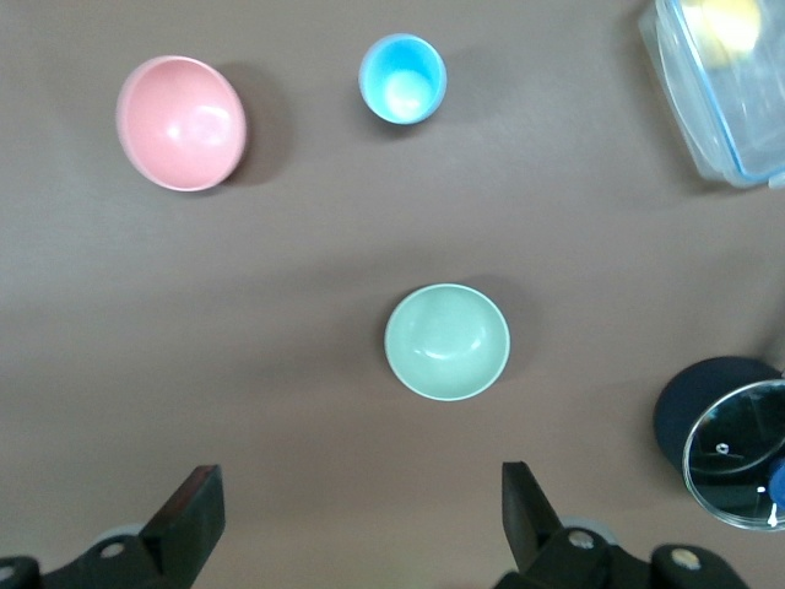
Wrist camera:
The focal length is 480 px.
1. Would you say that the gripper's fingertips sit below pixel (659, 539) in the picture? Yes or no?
No.
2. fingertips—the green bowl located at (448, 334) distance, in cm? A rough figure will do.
41 centimetres.
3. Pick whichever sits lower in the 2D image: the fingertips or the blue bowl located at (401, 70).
The fingertips.
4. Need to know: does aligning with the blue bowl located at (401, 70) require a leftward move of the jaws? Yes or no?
No.
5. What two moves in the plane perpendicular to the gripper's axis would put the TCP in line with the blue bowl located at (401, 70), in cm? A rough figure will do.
Right 2 centimetres, then up 26 centimetres.
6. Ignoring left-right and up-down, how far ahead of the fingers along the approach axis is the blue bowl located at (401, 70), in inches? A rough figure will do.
14 inches.
